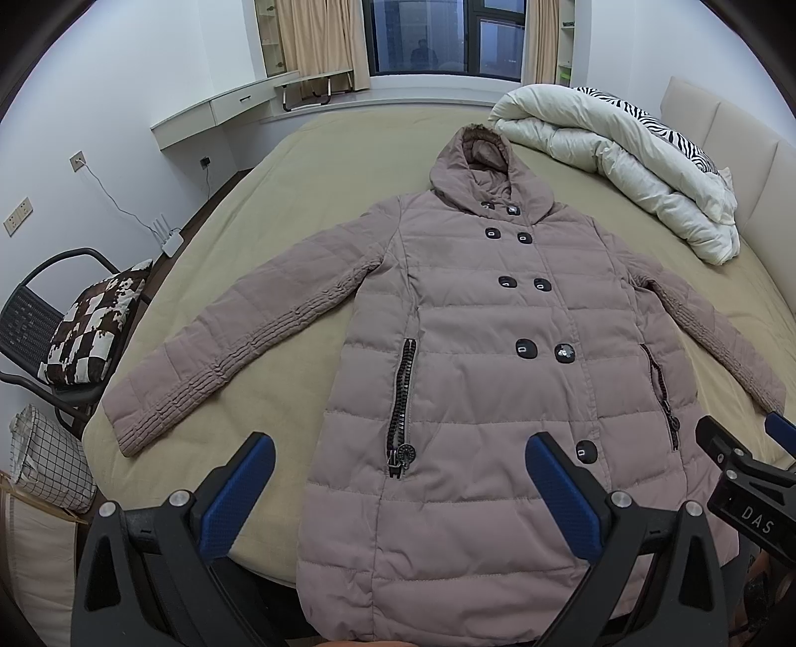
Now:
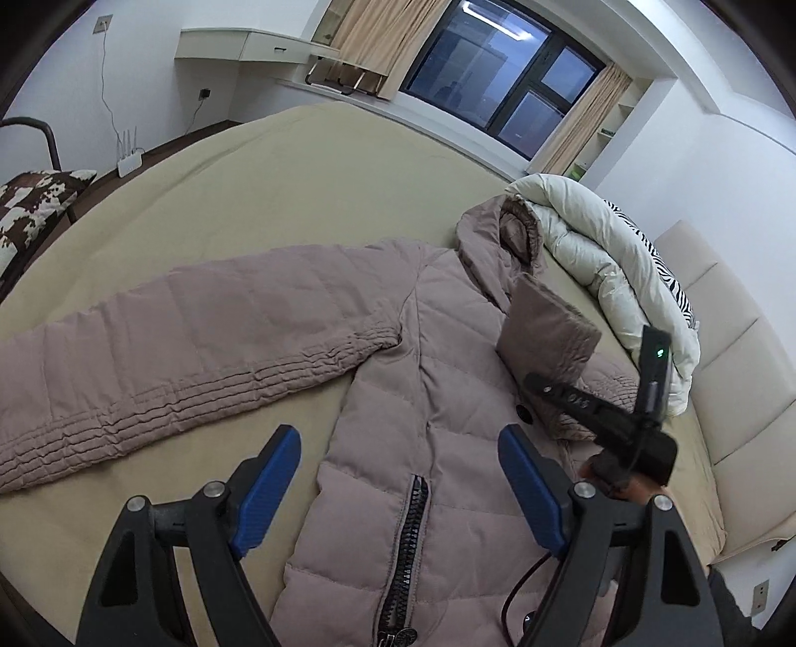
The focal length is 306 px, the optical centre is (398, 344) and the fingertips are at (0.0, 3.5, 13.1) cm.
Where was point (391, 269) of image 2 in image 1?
[379, 223]
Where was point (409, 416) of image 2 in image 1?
[396, 304]
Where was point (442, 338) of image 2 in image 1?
[424, 251]
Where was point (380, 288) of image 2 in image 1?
[371, 238]
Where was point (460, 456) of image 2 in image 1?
[441, 318]
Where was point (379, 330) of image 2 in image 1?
[368, 261]
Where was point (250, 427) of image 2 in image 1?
[298, 340]
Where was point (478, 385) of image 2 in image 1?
[456, 272]
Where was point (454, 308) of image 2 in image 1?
[434, 229]
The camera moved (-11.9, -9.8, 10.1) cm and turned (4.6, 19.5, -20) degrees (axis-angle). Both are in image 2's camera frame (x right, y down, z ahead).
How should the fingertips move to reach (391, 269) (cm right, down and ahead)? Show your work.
In image 1: (379, 223)
Lens distortion: small
Corrected for the turn = (379, 223) rotated by (-4.6, -19.5, 20) degrees = (314, 227)
Disparity in x = 314 - 391 = -77 px
Pixels from centre = 314 - 398 = -84 px
Depth = (focal length * move right - pixels from centre * move ahead) / disparity = (306 * (-11.9) - (-84) * 10.1) / (-77) = (-3641.4 - (-848.4)) / (-77) = -2793 / (-77) = 36.3 cm
Right of the camera = (x - centre x) * depth / focal length = (391 - 398) * 36.3 / 306 = -0.8 cm
Down from the camera = (y - centre y) * depth / focal length = (269 - 344) * 36.3 / 306 = -8.9 cm
From the fingertips = (right, down, depth) - fingertips = (-0.8, -8.9, 36.3) - (0.0, 3.5, 13.1) = (-0.8, -12.4, 23.2) cm
Would the fingertips close on that exact spot? no
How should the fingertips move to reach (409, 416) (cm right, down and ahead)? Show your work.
In image 1: (396, 304)
Lens distortion: small
Corrected for the turn = (396, 304) rotated by (-4.6, -19.5, 20) degrees = (301, 310)
Disparity in x = 301 - 409 = -108 px
Pixels from centre = 301 - 398 = -97 px
Depth = (focal length * move right - pixels from centre * move ahead) / disparity = (306 * (-11.9) - (-97) * 10.1) / (-108) = (-3641.4 - (-979.7)) / (-108) = -2661.7 / (-108) = 24.6 cm
Right of the camera = (x - centre x) * depth / focal length = (409 - 398) * 24.6 / 306 = 0.9 cm
Down from the camera = (y - centre y) * depth / focal length = (416 - 344) * 24.6 / 306 = 5.8 cm
From the fingertips = (right, down, depth) - fingertips = (0.9, 5.8, 24.6) - (0.0, 3.5, 13.1) = (0.9, 2.3, 11.5) cm
Would the fingertips close on that exact spot? no
